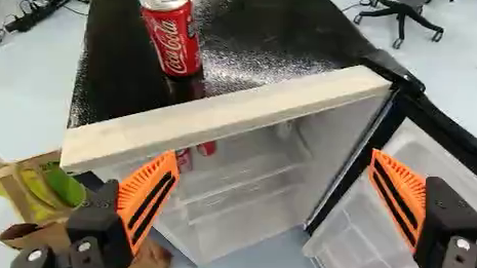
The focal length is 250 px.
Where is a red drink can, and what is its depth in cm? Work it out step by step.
Location: (171, 35)
Opposite edges: (150, 36), (196, 29)
Size in the image = sqrt((196 - 150)^2 + (36 - 29)^2) = 47 px
Physical size: about 5.6 cm
Depth = focal length * physical size / size in the image = 250 * 5.6 / 47 = 29.8 cm
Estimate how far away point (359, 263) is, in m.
0.559
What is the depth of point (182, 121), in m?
0.298
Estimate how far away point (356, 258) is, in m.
0.561
